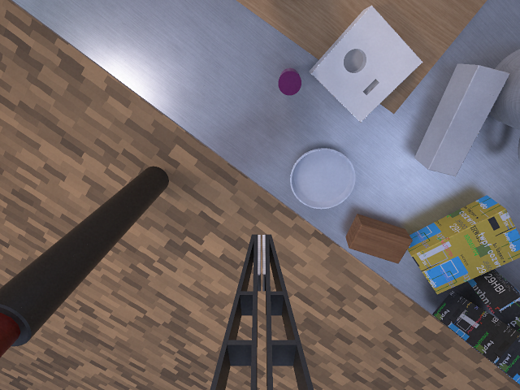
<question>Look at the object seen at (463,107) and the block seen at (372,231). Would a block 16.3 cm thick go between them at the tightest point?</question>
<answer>nope</answer>
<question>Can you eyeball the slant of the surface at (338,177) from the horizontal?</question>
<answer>0 deg</answer>
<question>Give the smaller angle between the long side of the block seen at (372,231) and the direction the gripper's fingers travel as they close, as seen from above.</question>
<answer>18 deg</answer>
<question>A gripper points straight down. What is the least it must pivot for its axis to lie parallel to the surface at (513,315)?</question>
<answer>90 deg</answer>
